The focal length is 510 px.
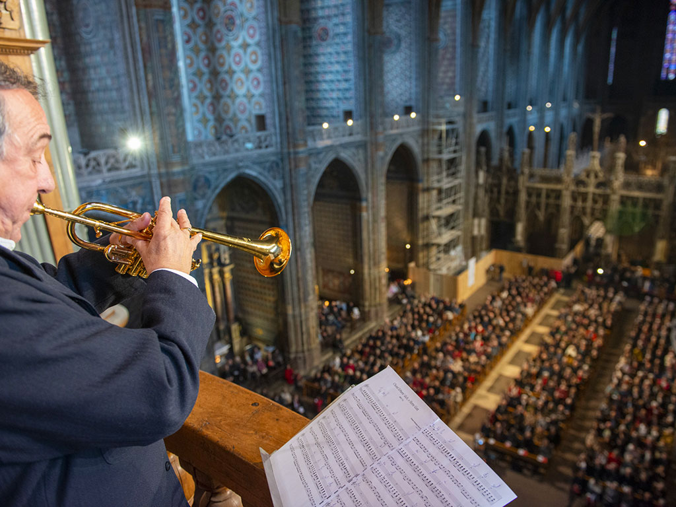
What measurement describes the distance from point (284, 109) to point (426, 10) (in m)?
9.26

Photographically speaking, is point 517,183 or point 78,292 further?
point 517,183

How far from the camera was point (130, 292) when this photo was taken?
221 cm

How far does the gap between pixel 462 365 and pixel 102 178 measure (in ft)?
34.7

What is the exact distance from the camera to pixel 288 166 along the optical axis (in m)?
14.6

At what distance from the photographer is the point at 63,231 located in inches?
145

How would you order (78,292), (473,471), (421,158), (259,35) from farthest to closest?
(421,158) > (259,35) > (78,292) > (473,471)

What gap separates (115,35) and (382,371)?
11179mm

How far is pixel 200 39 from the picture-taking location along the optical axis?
1480 centimetres

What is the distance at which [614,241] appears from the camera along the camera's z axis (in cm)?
2560

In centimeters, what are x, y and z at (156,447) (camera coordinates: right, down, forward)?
(-59, 63, 166)

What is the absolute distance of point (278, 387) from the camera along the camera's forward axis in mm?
15044

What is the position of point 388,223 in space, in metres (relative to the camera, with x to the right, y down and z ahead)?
(2.32, -1.37, 23.17)

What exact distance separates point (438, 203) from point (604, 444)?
13104 mm

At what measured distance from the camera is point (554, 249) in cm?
2535

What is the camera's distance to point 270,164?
14368 mm

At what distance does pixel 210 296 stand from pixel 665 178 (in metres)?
18.8

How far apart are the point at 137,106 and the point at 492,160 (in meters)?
20.0

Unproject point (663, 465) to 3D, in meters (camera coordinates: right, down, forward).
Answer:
(6.78, 4.41, 10.39)

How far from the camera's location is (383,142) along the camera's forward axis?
1826 centimetres

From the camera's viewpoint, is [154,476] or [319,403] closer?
[154,476]

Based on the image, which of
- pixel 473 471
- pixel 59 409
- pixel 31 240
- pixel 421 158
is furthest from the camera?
pixel 421 158

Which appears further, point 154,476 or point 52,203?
point 52,203
